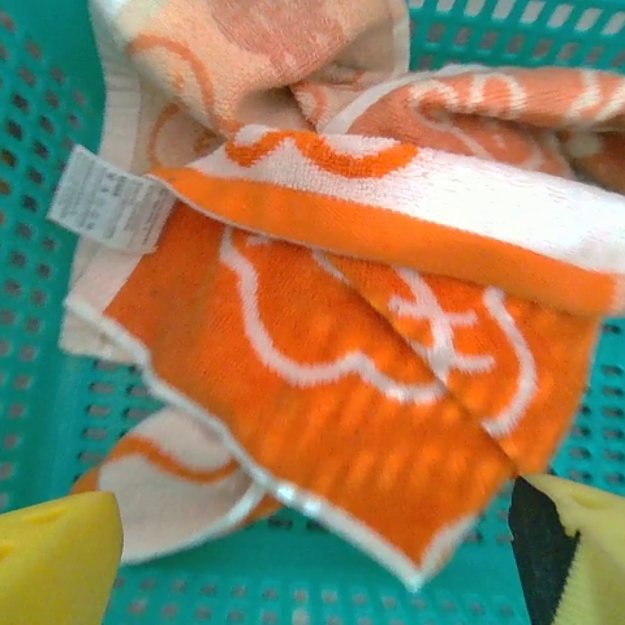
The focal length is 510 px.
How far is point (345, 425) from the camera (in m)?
0.17
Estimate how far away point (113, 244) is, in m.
0.19
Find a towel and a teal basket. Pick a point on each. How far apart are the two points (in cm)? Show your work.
Towel: pixel (379, 285), depth ≈ 15.7 cm
Teal basket: pixel (5, 417), depth ≈ 17.6 cm
Gap across the image ≈ 13.4 cm
Depth gap = 17.6 - 15.7 = 1.9 cm
Total distance = sqrt(gap across the image^2 + depth gap^2) = sqrt(13.4^2 + 1.9^2) = 13.5 cm
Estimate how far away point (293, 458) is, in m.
0.17
